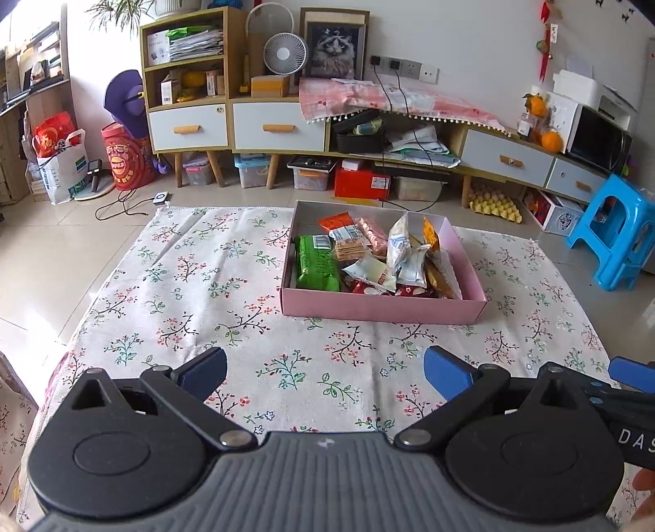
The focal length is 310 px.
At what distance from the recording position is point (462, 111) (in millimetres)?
949

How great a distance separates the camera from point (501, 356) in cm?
31.8

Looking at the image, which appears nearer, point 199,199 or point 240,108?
point 240,108

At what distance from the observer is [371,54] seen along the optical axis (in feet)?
3.317

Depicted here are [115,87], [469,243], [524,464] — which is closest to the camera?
[524,464]

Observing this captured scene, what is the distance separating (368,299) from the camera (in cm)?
32.2

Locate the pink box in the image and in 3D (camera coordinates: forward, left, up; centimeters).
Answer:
(383, 309), at (33.3, -6.4, -3.4)

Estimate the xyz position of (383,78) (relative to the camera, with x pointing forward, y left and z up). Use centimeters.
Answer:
(106.0, -24.4, 83.7)

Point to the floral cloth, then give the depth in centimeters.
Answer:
(197,287), 36.4 centimeters

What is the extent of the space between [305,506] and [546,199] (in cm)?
158.2

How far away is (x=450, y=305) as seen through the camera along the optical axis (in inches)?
12.91

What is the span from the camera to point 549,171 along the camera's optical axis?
1004 millimetres

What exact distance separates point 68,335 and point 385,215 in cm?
91.2

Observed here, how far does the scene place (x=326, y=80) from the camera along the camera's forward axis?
1.003 m

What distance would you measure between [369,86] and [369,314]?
0.988 meters

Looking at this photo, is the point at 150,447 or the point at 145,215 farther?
the point at 145,215

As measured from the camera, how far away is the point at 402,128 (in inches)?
42.42

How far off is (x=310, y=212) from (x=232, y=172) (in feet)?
3.074

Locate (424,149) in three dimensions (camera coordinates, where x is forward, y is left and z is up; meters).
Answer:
(1.030, -0.374, 0.484)
